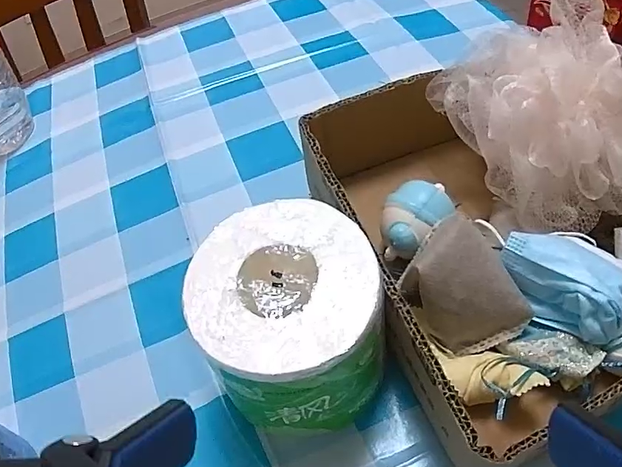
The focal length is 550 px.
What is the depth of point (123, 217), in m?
0.41
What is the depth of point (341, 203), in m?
0.31
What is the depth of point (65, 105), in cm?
50.5
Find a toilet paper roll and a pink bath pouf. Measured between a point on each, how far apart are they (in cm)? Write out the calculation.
Toilet paper roll: at (283, 304), depth ≈ 25.0 cm
Pink bath pouf: at (564, 126), depth ≈ 30.5 cm
Offset in the image plane ≈ 18.5 cm
Depth offset = 30.5 − 25.0 = 5.5 cm
Straight-line distance = √(offset in the image plane² + depth offset²) = √(18.5² + 5.5²) = 19.3 cm
